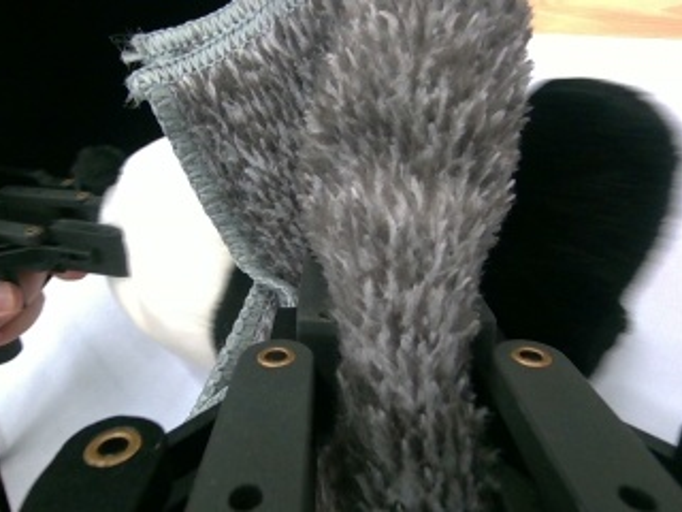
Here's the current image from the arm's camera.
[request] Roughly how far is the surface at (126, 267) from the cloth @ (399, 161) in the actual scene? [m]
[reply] ~0.174m
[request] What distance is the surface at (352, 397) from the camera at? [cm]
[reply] It's 7.6cm away.
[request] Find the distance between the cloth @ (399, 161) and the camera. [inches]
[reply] Somewhere near 3.1in.
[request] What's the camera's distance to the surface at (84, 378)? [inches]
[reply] 15.1in, roughly.
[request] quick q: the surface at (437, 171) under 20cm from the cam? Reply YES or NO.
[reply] YES
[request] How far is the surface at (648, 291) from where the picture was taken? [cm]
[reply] Close to 21.4cm.
